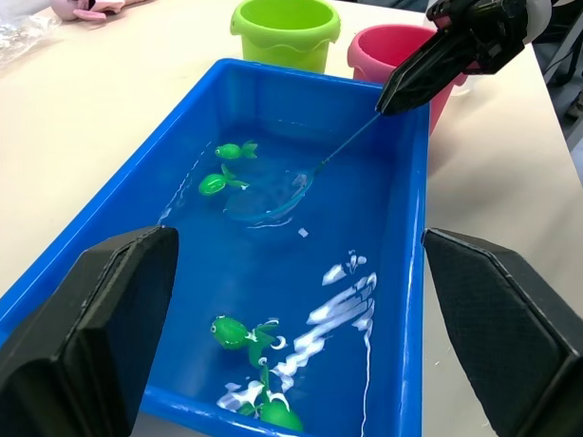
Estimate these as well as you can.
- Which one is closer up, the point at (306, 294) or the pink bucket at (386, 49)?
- The point at (306, 294), it seems.
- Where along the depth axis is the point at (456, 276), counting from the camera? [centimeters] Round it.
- Its depth is about 8 cm.
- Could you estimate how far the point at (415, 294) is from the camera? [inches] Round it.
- Close to 7 in.
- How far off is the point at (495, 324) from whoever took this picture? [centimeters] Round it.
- I'd estimate 7 cm.
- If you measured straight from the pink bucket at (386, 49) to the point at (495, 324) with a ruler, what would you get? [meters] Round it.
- My estimate is 0.36 m.
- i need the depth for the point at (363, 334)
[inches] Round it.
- Maybe 9 in.
